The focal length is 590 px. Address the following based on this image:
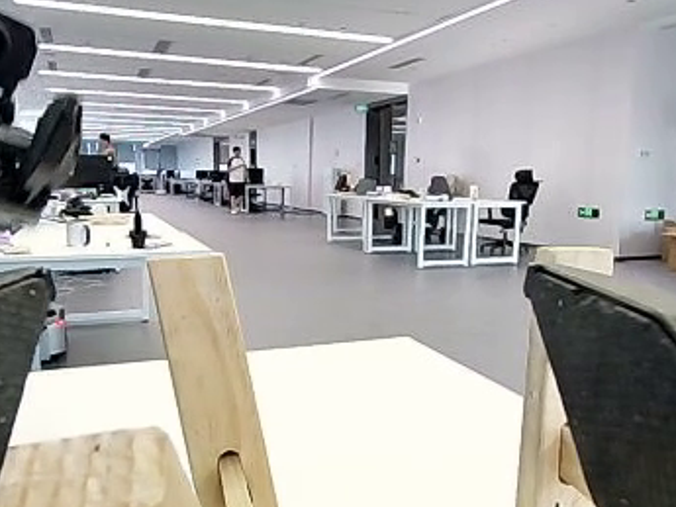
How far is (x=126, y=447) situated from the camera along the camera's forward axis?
8.5cm

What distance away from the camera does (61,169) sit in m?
0.27

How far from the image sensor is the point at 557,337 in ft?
0.30

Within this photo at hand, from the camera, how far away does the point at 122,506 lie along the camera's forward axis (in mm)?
74

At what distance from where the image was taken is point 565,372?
90mm

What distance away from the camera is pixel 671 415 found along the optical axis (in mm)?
67

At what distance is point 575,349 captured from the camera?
0.09 m
